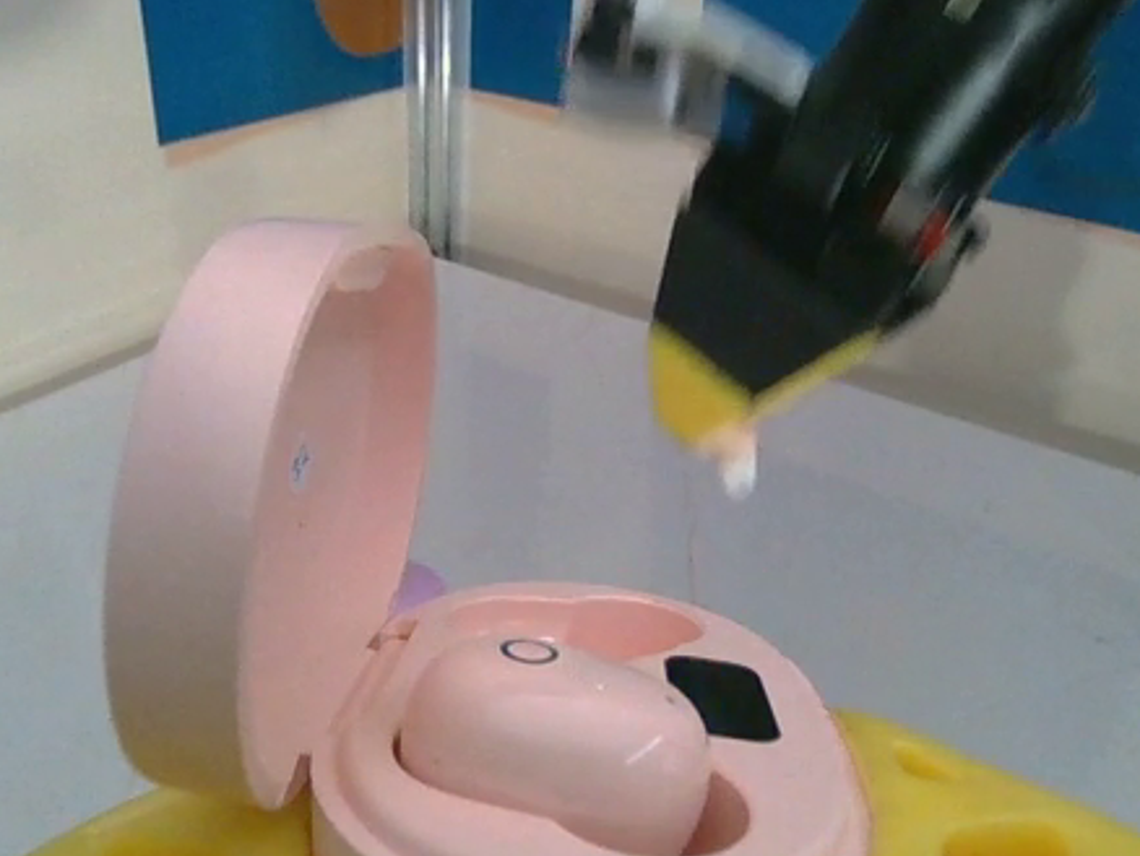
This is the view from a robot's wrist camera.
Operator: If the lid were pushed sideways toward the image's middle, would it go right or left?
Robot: right
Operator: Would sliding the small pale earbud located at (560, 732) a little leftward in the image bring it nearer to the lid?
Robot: yes
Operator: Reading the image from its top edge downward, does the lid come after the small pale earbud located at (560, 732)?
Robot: no
